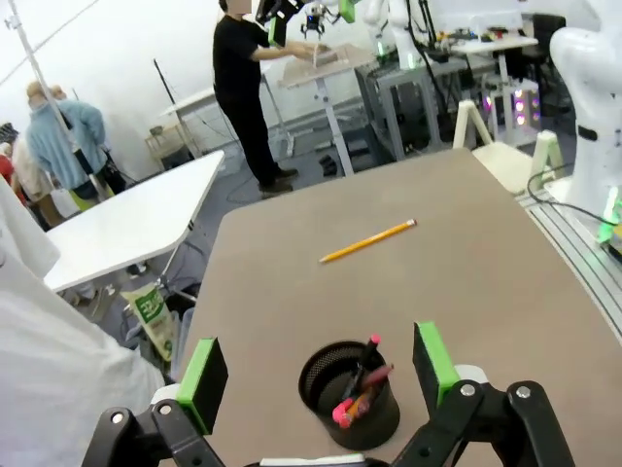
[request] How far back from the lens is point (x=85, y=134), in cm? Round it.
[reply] Close to 201 cm.
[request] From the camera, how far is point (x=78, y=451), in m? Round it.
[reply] It's 0.38 m away.
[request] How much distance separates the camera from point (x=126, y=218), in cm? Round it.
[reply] Depth: 108 cm.
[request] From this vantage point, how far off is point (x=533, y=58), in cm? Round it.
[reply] Depth: 229 cm.
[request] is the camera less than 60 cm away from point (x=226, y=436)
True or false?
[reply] true
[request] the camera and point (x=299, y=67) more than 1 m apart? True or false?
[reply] true
